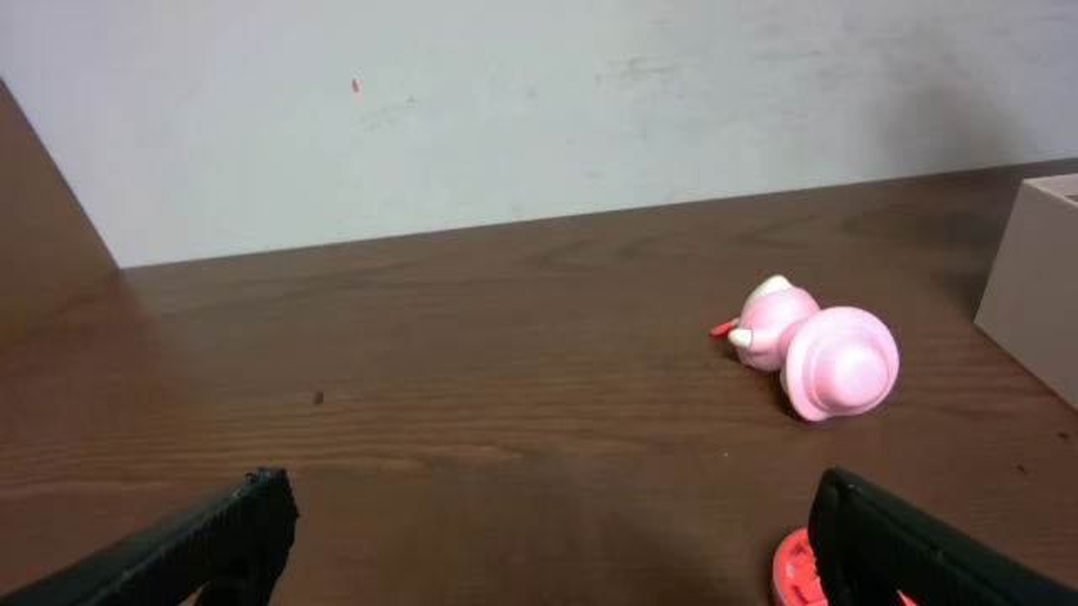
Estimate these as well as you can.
A person stands in front of the camera, facing it. Which of their hands, left or right, is nearer to the box at pixel (1028, 313)?

left

Would the pink toy at pixel (832, 350) be on the right or left hand side of a person looking over the camera's shoulder?

right

